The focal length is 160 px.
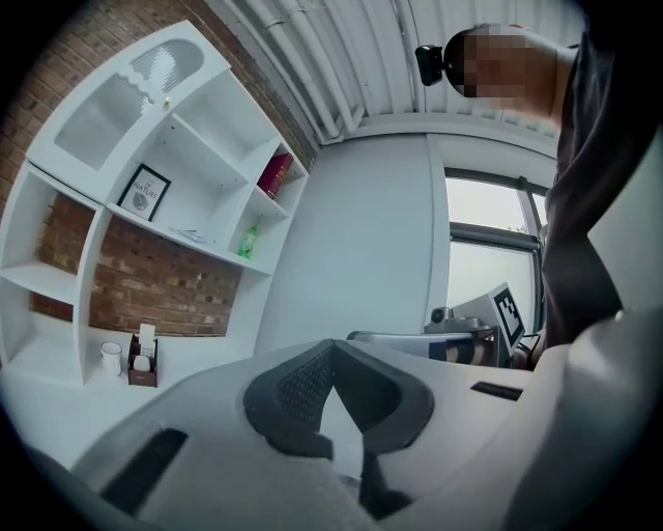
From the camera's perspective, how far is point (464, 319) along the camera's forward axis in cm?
13.3

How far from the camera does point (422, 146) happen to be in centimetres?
103.9

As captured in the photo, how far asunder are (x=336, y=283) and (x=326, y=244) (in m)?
0.29

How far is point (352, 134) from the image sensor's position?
1.26 meters

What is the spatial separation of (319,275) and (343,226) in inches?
14.77

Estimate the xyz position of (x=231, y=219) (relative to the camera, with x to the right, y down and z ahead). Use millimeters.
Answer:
(-387, -167, 533)

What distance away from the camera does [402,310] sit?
2.570ft

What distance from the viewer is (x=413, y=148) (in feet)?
3.48

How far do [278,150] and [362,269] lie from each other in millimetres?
826

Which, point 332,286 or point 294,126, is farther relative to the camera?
point 294,126

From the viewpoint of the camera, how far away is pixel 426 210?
35.09 inches

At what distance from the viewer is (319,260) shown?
1.06 metres

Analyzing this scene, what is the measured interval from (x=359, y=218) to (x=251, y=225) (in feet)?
2.30

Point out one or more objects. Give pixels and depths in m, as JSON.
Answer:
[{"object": "red book", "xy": [275, 173], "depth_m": 0.678}]

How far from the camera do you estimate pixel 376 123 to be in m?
1.12

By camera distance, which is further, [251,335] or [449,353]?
[251,335]

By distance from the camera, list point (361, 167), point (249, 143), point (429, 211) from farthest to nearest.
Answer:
1. point (361, 167)
2. point (429, 211)
3. point (249, 143)

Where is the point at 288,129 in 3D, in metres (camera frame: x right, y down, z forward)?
(-0.356, -1.099, 1.034)
